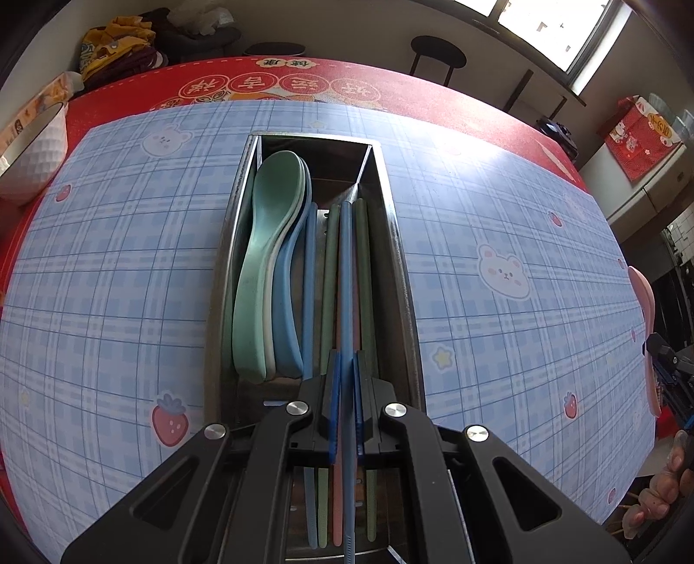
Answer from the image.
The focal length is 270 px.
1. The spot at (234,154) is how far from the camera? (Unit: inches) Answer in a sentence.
From where the picture was taken, the spot at (234,154) is about 7.9 in away.
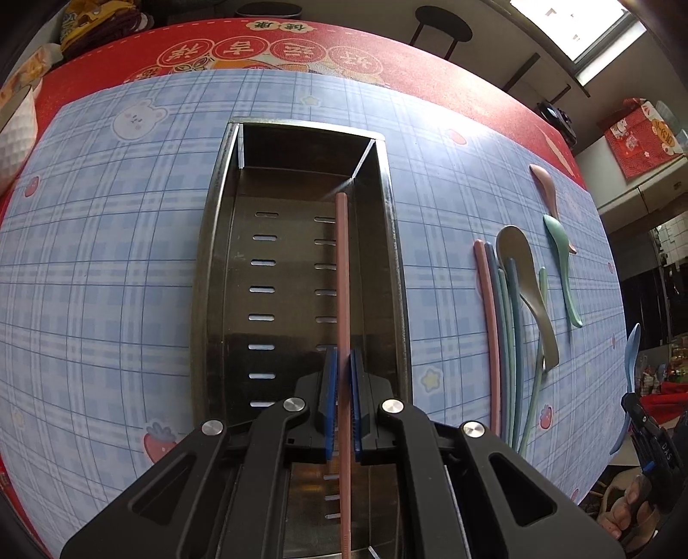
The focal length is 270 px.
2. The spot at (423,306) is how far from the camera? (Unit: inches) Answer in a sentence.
From where the picture was taken, the spot at (423,306) is about 6.7 in away.
